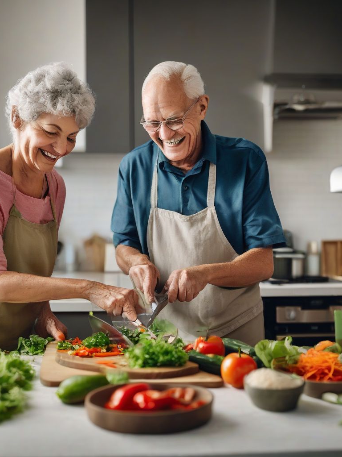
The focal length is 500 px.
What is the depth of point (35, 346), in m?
1.70
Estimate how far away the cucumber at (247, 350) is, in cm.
152.6
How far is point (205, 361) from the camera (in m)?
1.39
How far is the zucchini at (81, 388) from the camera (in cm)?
115.6
